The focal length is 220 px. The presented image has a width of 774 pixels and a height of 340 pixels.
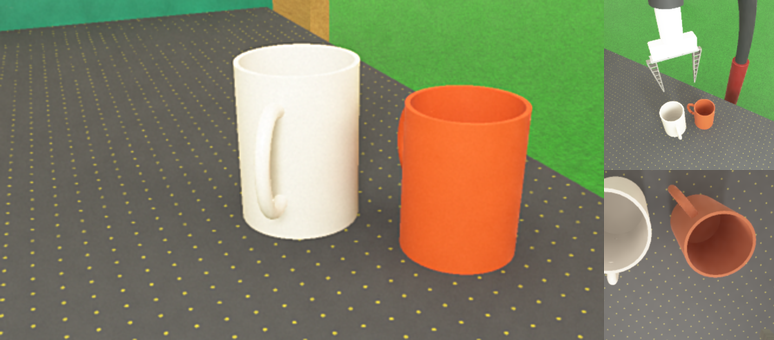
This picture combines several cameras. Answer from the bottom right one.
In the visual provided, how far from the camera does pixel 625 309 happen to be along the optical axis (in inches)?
14.59

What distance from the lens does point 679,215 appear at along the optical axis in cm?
27.6

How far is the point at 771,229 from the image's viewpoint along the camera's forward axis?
363 mm

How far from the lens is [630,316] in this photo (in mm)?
378

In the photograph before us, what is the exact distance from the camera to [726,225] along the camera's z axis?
0.32 meters

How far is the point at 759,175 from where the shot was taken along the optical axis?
32.3 cm
